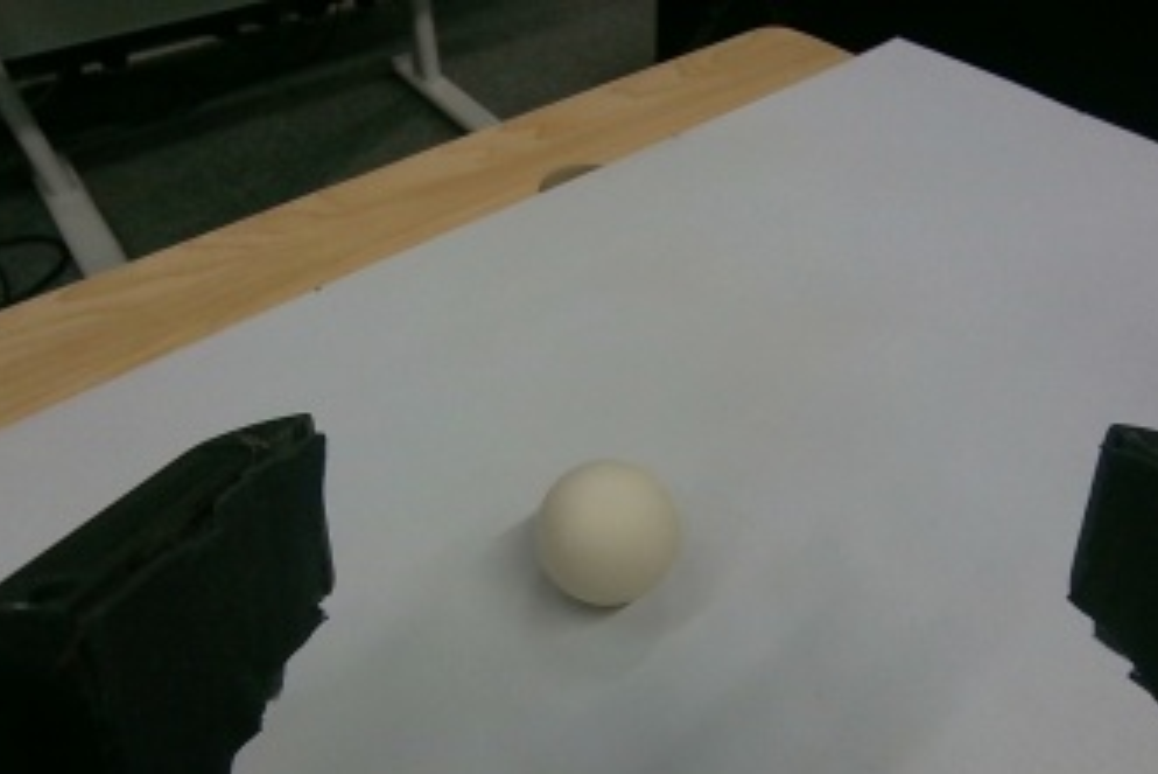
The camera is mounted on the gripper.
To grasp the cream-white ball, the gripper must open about 3.7 cm.
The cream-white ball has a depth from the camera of 19.6 cm.
